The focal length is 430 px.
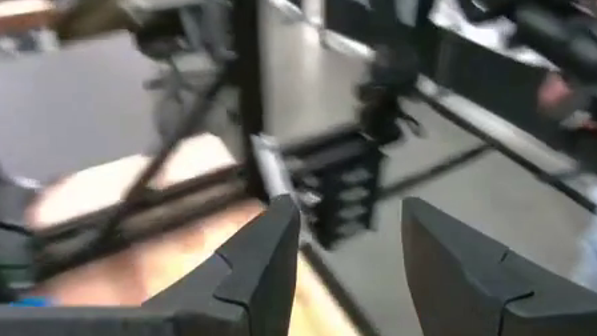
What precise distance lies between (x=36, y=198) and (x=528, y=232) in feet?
5.496

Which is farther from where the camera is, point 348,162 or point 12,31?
point 12,31

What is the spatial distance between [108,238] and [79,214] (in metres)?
0.081

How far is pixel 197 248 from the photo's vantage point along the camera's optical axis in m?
0.577

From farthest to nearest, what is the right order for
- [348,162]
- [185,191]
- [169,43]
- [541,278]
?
[169,43]
[348,162]
[185,191]
[541,278]

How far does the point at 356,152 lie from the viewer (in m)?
0.701

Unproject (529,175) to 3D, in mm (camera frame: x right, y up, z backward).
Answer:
(1070, -34, -1951)

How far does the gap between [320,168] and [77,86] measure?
38.15 inches

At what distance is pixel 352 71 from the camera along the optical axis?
9.012 ft

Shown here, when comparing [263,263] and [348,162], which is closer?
[263,263]

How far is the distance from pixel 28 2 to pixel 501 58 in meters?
1.904

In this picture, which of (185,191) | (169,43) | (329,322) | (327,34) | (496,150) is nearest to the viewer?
(329,322)

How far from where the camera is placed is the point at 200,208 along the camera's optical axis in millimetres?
614

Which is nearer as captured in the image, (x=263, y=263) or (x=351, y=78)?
(x=263, y=263)

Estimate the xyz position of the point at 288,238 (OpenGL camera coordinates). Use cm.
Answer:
(-0.2, -1.4, -8.6)

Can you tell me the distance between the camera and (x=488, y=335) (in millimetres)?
64

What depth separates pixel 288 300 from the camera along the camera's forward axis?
0.092 metres

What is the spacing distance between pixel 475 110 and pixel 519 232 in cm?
78.3

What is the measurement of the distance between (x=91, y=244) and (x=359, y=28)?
8.439ft

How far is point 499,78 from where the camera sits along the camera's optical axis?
2.033m

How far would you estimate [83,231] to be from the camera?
56.7 cm

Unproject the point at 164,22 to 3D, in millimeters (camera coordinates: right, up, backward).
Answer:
(-554, 606, -1775)

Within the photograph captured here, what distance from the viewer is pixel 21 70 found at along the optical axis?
1.268 meters
